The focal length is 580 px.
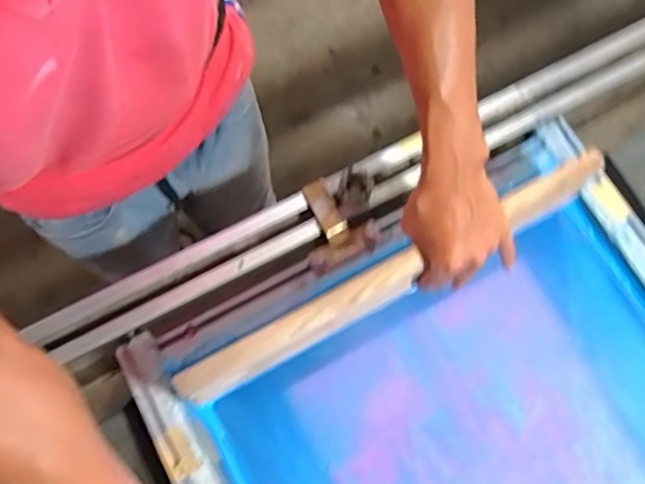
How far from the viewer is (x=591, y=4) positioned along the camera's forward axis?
163.3 centimetres

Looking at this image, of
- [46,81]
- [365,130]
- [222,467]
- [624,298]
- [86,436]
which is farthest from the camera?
[365,130]

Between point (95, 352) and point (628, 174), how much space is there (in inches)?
25.81

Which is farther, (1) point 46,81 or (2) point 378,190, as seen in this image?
(2) point 378,190

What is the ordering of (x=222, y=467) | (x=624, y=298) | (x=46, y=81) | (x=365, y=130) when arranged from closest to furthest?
(x=46, y=81)
(x=222, y=467)
(x=624, y=298)
(x=365, y=130)

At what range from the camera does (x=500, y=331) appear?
0.654 meters

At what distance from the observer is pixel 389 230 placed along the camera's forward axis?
652 mm

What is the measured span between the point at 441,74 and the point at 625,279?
1.187 ft

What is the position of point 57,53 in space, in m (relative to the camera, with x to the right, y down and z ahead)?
(-0.135, -0.096, 0.297)

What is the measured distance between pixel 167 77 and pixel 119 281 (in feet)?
0.946

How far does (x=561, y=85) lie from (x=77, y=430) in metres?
0.649

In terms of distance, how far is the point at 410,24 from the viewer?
1.516 feet

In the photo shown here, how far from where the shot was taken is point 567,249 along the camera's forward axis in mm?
669

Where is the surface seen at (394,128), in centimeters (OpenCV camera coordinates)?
(18.4, -28.9, 148.3)

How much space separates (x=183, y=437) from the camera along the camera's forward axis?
58.0 cm

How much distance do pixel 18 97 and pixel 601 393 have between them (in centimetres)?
61.6

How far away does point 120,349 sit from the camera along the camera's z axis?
604 millimetres

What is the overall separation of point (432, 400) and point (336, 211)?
23.3 centimetres

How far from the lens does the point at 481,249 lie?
1.714ft

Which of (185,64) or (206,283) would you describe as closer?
(185,64)

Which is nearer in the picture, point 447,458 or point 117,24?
point 117,24

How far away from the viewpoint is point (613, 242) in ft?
2.179

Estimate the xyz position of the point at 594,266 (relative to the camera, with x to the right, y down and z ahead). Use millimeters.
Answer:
(312, 28, 668)
